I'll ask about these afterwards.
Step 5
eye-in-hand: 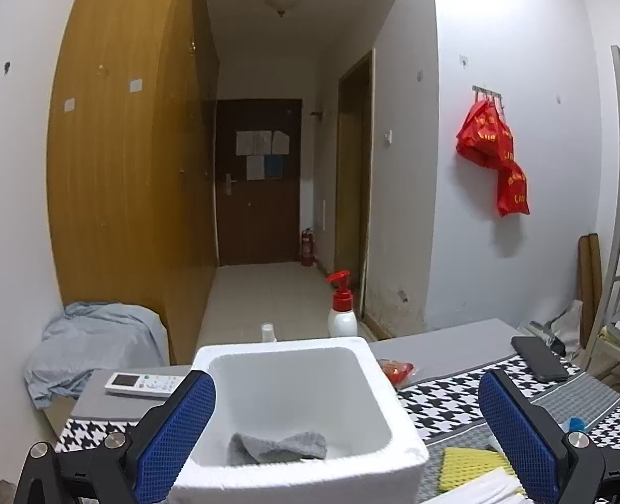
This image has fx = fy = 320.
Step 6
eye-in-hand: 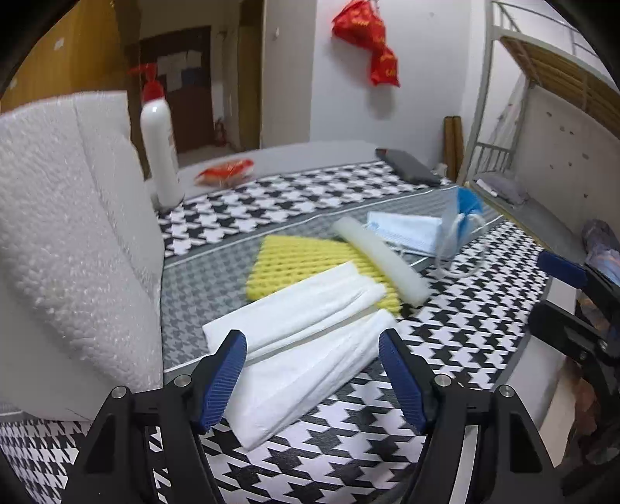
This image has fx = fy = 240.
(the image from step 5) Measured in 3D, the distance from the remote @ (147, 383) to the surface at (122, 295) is 1.05 m.
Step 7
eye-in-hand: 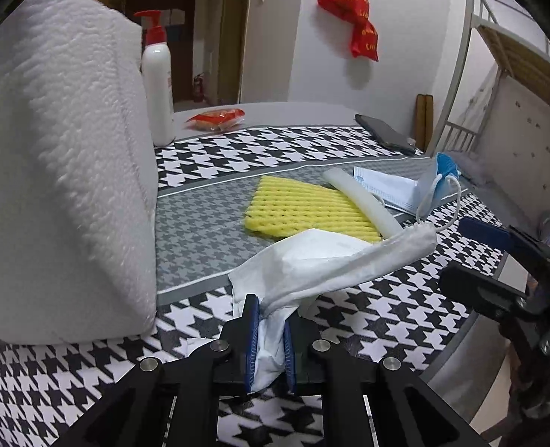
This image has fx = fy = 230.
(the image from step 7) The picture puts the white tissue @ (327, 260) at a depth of 0.10 m.
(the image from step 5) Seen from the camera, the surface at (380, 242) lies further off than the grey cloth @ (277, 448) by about 1.79 m.
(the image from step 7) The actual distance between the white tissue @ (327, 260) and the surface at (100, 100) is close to 0.12 m.
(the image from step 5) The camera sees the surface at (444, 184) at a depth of 1.38 m.
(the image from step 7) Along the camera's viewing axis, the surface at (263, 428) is 0.08 m out.
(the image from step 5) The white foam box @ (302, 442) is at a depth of 0.26 m.
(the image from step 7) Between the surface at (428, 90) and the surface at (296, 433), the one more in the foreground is the surface at (296, 433).
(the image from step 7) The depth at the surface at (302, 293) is 0.09 m.
